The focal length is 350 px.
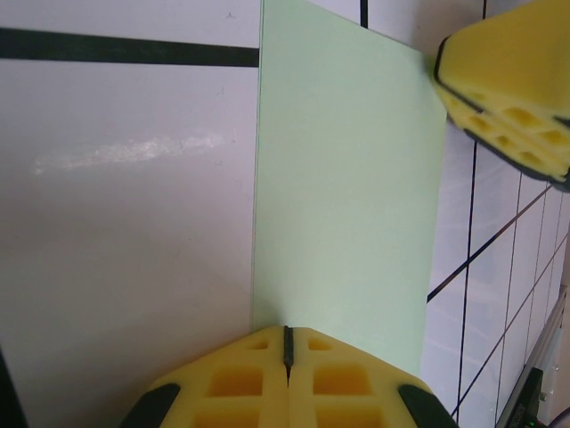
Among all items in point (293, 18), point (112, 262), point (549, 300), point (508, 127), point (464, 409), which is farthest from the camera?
point (549, 300)

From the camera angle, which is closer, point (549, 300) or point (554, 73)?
point (554, 73)

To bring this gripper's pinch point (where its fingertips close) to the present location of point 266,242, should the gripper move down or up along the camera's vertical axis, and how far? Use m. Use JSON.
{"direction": "up", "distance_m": 0.028}

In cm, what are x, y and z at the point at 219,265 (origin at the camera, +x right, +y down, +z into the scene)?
(-1.4, 1.1, 7.8)

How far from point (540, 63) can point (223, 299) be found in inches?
3.96

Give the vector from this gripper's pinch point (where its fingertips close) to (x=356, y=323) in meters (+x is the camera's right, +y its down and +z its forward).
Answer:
(0.024, 0.003, 0.027)

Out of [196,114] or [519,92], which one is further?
[519,92]

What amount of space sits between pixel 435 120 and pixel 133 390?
0.137 meters

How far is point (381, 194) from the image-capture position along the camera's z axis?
12.0 cm

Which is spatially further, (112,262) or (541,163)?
(541,163)

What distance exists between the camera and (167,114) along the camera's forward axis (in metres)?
0.064

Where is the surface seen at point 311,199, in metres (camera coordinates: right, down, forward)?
(0.008, -0.005, 0.095)

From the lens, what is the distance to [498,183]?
215mm

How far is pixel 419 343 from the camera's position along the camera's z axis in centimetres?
16.4

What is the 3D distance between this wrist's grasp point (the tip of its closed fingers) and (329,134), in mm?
58

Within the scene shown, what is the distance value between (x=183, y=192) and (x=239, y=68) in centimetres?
2.9

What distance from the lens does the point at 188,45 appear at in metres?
0.065

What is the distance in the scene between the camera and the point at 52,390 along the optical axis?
5.8 cm

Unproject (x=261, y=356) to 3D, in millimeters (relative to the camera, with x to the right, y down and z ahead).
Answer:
(-5, 30, 74)

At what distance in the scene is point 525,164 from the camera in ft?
0.449

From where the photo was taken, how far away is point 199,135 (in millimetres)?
70

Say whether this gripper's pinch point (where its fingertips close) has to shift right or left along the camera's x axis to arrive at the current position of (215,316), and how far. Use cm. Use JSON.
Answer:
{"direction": "left", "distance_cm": 1.7}

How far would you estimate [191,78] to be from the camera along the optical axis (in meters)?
0.067

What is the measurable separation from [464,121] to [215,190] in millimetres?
110

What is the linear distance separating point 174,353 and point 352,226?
0.064 metres

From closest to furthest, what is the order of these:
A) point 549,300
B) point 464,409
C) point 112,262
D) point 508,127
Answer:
point 112,262 < point 508,127 < point 464,409 < point 549,300

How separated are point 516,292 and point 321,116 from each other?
29.4 cm
